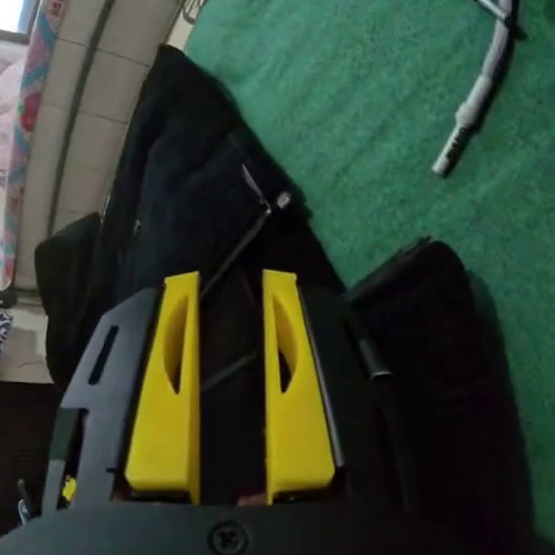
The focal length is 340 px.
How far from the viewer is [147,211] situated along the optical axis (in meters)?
0.396

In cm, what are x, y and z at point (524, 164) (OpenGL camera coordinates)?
(10.6, 4.8, -11.8)

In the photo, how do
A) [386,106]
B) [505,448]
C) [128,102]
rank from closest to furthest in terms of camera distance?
[505,448]
[386,106]
[128,102]

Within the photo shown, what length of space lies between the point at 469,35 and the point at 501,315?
0.140 metres

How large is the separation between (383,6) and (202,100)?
209 mm

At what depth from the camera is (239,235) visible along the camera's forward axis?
9.84 inches

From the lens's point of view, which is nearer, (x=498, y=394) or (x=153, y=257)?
(x=498, y=394)

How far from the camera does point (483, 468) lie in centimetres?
11.2

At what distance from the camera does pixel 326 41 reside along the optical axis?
0.219 m

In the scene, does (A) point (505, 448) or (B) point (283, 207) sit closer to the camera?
(A) point (505, 448)

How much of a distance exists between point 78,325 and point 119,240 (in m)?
0.257

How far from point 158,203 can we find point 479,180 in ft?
1.071

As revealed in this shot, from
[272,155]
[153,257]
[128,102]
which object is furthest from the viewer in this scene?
[128,102]

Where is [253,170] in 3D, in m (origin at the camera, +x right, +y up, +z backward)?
(-0.017, 0.081, -0.247)

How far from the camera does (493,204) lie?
12.9 centimetres

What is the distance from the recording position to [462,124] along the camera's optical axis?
0.449 ft

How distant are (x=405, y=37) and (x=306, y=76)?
0.292 feet

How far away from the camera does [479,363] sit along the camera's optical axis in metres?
0.121

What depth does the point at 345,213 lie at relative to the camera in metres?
0.196

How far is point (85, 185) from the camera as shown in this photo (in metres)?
1.453

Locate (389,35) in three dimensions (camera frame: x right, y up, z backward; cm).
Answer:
(7.3, 14.9, -17.4)

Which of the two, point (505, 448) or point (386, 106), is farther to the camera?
point (386, 106)

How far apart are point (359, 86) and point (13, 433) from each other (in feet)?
6.830
